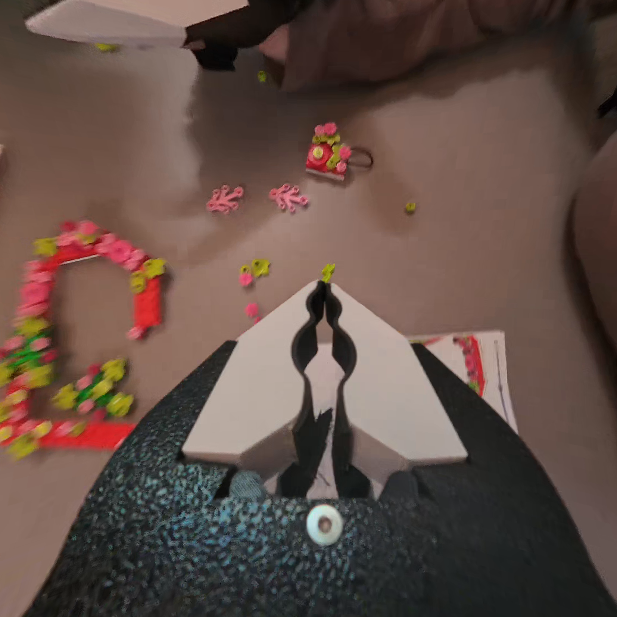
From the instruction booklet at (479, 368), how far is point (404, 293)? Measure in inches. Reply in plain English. The distance is about 3.3 inches.
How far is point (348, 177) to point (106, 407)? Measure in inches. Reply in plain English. Straight line: 10.0 inches.
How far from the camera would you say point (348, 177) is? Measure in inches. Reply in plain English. The camera is 9.9 inches from point (348, 177).
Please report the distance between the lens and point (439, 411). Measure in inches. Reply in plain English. About 2.8 inches.
